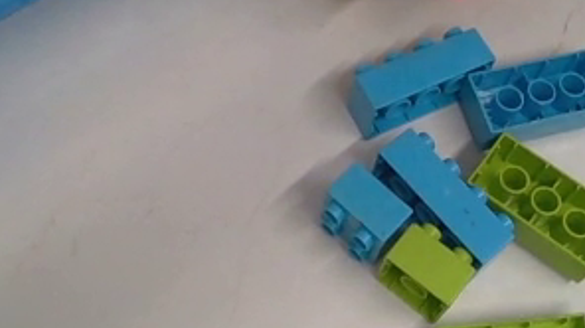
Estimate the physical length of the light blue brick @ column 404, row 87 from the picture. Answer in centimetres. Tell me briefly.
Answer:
A ruler laid along the light blue brick @ column 404, row 87 would read about 6.8 centimetres.
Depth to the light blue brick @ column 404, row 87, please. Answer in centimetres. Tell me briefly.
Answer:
The depth of the light blue brick @ column 404, row 87 is 34.2 centimetres.
